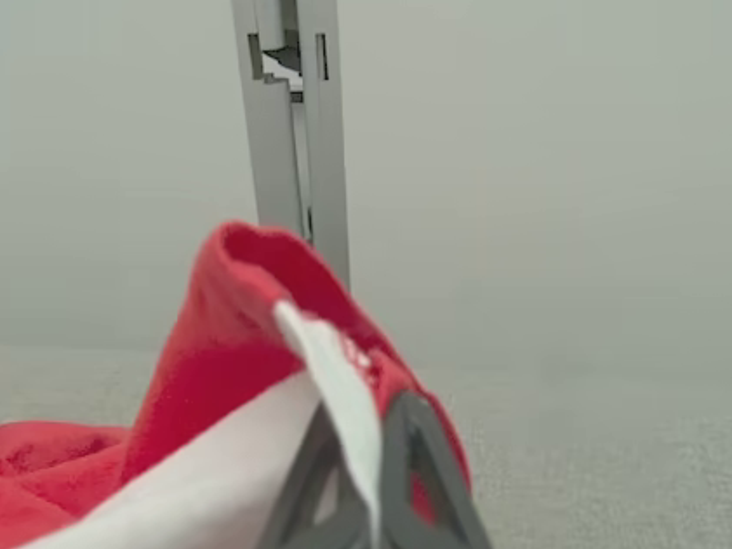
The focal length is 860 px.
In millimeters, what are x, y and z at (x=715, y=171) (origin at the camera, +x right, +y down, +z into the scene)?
(266, -78, 668)

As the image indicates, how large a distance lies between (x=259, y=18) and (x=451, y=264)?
0.251 metres

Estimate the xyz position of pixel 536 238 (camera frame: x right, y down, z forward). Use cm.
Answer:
(14.0, -2.8, 71.2)

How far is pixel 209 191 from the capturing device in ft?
2.443

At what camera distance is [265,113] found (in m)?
0.712

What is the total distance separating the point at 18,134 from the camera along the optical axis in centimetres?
75.4

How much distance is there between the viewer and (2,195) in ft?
2.557

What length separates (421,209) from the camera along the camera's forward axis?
0.719 meters

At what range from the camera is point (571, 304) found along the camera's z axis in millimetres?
727

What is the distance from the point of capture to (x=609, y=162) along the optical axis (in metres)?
0.679

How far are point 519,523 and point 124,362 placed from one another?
9.81 inches

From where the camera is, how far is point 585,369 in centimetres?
73.7

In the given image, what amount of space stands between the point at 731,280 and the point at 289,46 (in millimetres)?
399

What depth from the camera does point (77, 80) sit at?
28.61 inches

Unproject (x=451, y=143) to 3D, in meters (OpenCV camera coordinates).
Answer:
(0.068, -0.103, 0.695)
